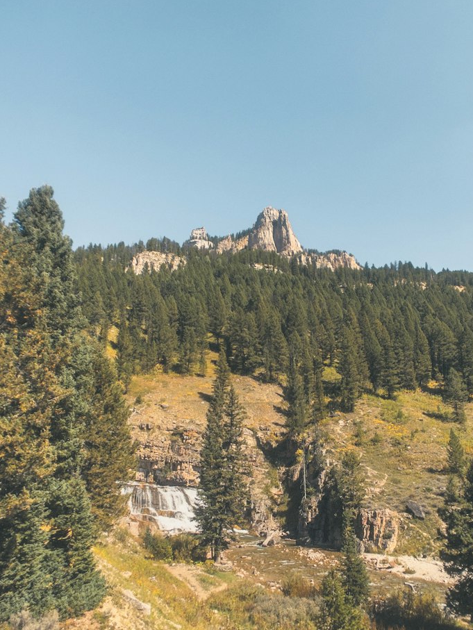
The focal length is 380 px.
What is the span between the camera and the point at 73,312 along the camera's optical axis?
15883 millimetres

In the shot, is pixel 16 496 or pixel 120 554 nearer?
pixel 16 496

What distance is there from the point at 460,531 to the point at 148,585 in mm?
15404

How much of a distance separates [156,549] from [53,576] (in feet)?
67.1

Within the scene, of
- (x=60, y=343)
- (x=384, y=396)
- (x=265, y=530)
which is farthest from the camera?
(x=384, y=396)

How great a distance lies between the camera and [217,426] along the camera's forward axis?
3719cm

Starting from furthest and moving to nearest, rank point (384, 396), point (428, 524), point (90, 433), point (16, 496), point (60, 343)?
point (384, 396), point (428, 524), point (90, 433), point (60, 343), point (16, 496)

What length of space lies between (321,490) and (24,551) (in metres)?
40.3

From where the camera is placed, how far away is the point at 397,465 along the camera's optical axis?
4485cm

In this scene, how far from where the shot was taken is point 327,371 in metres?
75.4

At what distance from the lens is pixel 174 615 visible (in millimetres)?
15511

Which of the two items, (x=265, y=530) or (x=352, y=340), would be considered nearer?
(x=265, y=530)

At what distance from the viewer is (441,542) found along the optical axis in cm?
3356

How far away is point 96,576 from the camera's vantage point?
1329cm

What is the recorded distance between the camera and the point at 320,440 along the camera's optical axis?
50.9 meters

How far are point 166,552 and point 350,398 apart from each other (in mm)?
38867

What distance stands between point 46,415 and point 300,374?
189ft

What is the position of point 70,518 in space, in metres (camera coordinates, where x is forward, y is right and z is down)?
(12.96, -5.62, 7.07)

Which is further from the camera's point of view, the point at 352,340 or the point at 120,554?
the point at 352,340

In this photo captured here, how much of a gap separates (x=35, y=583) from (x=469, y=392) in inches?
2918

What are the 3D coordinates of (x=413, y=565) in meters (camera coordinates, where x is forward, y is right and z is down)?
(30.14, 15.50, 22.08)

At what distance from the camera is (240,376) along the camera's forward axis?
76.4 metres

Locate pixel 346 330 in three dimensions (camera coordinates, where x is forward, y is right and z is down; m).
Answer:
(68.95, 20.53, 3.37)
